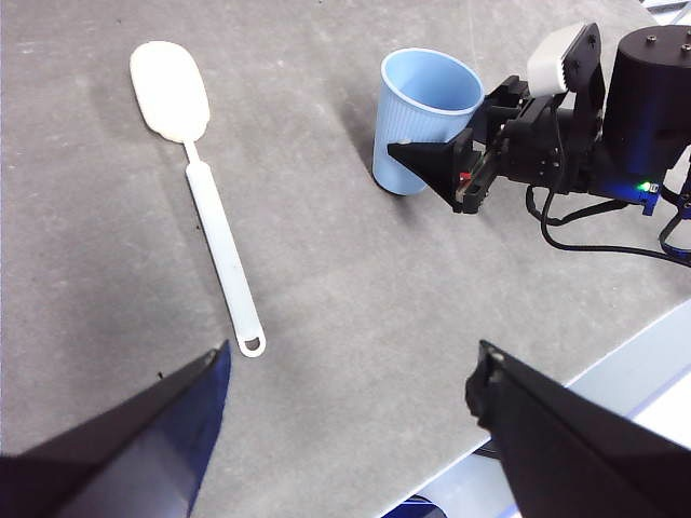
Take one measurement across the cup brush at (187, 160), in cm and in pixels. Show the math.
Real size ≈ 26.5 cm
Endpoints: (156, 41), (238, 349)
Apparent size = √((238 - 156)² + (349 - 41)²) = 319 px
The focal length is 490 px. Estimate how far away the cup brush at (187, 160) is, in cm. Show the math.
Depth = focal length × real size / apparent size = 490 × 26.5 / 319 = 40.7 cm
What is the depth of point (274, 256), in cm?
40.6
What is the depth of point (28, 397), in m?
0.309
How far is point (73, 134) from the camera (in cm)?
40.9
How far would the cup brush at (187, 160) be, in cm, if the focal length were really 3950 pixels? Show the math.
Depth = focal length × real size / apparent size = 3950 × 26.5 / 319 = 328.1 cm
